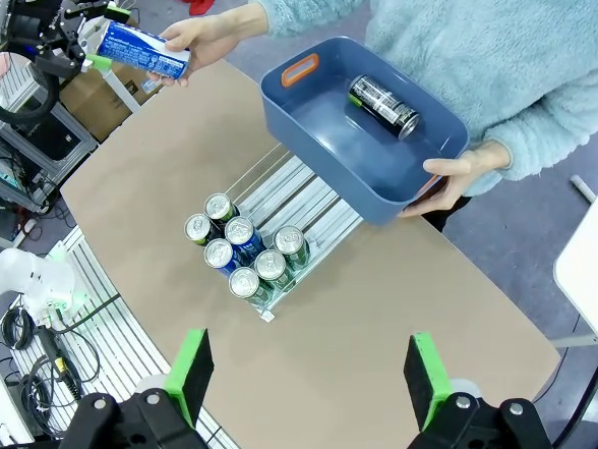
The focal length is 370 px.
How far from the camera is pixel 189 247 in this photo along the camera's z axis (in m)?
0.782

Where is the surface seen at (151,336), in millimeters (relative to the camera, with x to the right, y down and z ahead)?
(-322, 240, 726)

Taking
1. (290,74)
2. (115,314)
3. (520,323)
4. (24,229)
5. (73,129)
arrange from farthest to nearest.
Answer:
(24,229) > (73,129) > (115,314) > (520,323) > (290,74)

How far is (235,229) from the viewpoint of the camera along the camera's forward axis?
2.055 ft

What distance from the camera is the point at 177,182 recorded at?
84.0 cm

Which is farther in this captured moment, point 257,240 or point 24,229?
point 24,229

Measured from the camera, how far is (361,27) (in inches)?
82.03

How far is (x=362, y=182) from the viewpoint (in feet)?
1.512

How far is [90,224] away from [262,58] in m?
1.610

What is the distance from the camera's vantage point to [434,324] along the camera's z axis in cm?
66.8

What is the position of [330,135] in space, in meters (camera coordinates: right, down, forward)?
(0.051, -0.146, 0.591)

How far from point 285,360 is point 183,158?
531 mm

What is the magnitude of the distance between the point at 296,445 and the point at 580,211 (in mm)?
1904

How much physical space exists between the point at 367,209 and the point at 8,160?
96.29 inches

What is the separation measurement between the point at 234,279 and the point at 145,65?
36.3cm

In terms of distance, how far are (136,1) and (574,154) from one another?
3.471m

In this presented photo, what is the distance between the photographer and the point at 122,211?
0.836 meters

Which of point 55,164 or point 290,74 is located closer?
point 290,74

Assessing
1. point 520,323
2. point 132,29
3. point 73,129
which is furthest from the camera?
point 73,129

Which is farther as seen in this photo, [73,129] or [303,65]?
[73,129]

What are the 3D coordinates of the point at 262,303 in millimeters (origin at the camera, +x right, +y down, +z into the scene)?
(-70, 152, 692)

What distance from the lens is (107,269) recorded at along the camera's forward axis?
78.9cm

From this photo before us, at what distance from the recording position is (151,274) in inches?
30.42
